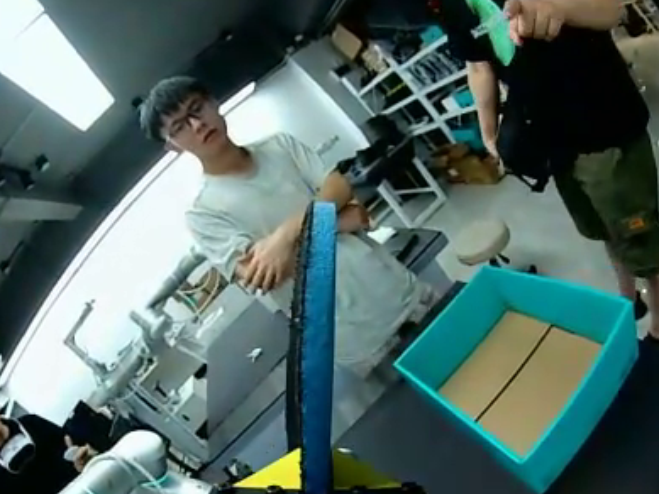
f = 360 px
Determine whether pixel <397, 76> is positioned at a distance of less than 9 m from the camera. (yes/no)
yes

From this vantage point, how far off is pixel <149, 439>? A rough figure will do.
0.6 m

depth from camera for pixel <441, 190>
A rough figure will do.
3.7 m

